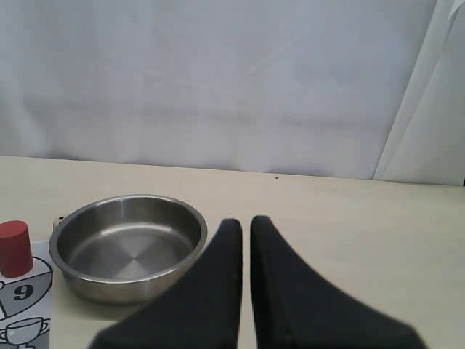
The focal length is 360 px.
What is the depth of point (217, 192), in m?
0.638
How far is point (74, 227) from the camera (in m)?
0.453
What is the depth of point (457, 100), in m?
0.654
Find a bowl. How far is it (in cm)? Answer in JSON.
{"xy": [108, 287], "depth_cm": 35.6}
